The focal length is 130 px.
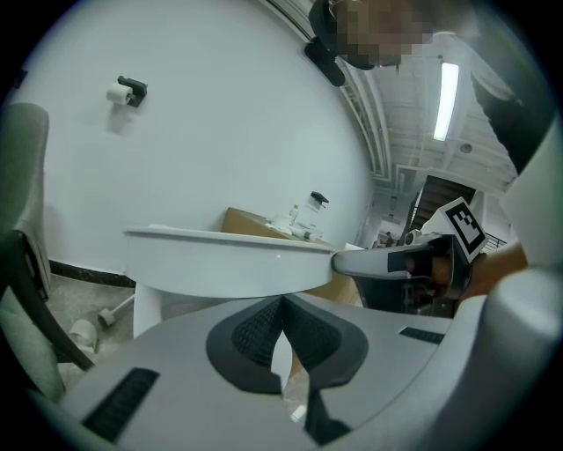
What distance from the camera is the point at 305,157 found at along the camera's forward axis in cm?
119.3

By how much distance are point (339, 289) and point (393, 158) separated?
134.55 inches

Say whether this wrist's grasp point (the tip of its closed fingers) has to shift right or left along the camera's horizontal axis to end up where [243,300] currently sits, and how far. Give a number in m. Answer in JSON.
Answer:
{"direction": "left", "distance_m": 0.034}

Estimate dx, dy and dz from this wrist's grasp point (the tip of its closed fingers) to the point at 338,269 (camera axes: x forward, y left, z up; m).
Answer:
(0.025, -0.057, 0.007)

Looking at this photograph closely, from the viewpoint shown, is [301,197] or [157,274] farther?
[301,197]

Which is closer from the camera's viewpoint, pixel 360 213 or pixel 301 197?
pixel 301 197

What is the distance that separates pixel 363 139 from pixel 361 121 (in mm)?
686

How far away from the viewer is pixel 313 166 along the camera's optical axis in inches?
51.35

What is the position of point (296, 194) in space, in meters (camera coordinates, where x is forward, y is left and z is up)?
(1.267, -0.176, 0.313)

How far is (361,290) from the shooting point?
144 mm

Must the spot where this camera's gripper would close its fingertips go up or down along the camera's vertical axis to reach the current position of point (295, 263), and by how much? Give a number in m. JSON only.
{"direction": "up", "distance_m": 0.023}

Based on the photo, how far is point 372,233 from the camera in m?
3.748

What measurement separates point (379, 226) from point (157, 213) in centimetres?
490.3

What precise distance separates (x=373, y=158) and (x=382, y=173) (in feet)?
1.921

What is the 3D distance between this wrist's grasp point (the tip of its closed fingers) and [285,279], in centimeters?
1.5

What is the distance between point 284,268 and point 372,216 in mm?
4731

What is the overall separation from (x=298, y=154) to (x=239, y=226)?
88.5cm

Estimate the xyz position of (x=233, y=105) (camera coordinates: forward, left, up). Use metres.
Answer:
(0.644, 0.285, 0.766)

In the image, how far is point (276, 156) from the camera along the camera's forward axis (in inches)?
38.80

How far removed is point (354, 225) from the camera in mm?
2895

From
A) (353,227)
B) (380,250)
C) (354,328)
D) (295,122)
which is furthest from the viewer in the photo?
(353,227)

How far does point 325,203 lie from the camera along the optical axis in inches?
66.41

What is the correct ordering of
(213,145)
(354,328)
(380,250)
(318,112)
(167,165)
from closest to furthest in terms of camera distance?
1. (354,328)
2. (380,250)
3. (167,165)
4. (213,145)
5. (318,112)

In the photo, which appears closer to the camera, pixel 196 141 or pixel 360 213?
pixel 196 141

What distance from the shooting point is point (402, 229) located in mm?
3148

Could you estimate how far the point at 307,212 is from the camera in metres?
1.476

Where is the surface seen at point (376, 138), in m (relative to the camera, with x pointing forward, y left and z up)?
(1.674, -1.630, 1.457)
